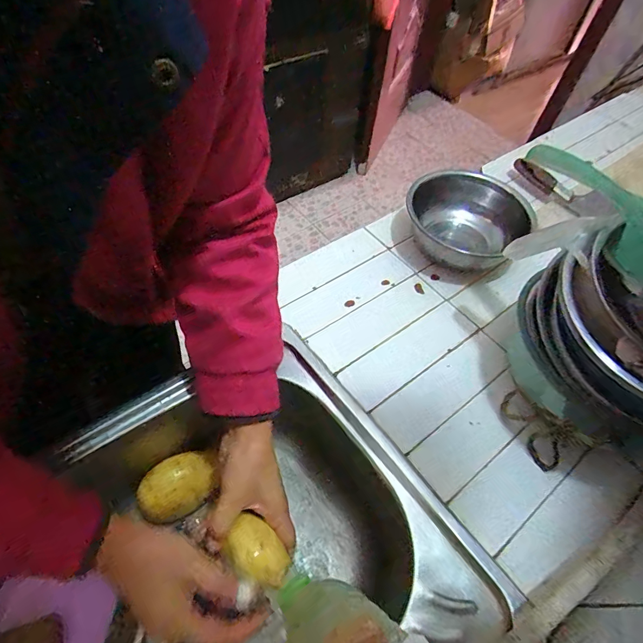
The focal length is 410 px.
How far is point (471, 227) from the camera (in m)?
0.594
